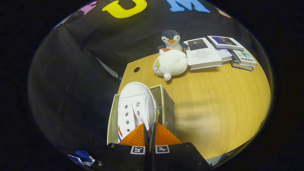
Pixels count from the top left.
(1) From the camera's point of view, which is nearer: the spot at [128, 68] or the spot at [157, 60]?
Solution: the spot at [157, 60]
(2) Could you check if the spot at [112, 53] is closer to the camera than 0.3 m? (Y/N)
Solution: N
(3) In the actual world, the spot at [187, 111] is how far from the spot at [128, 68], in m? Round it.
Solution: 0.64 m
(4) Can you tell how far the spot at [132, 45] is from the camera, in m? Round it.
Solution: 0.67 m
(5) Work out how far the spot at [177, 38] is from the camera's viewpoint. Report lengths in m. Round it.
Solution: 0.37 m
